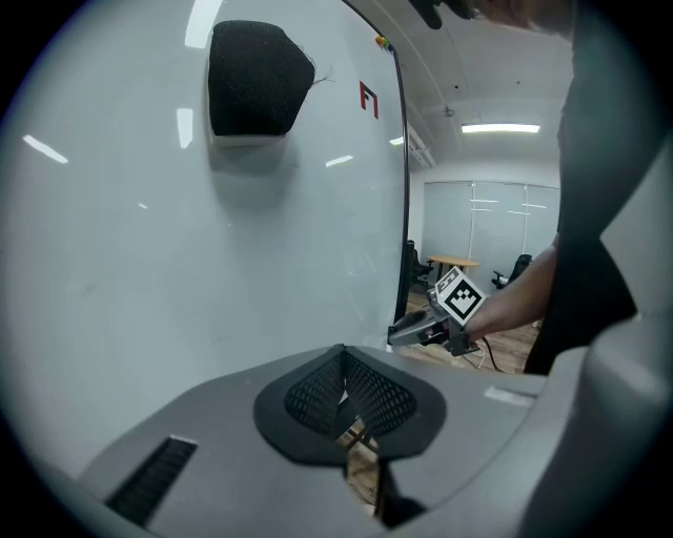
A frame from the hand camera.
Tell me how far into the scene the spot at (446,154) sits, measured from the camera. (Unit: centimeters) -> About 261.3 centimeters
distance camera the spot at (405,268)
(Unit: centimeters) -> About 35.0 centimeters
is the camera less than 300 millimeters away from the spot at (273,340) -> Yes
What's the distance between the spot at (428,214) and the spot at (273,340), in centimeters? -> About 389.2 centimeters
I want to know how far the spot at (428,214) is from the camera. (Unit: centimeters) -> About 318.2 centimeters
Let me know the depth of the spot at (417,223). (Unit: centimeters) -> About 332.1 centimeters
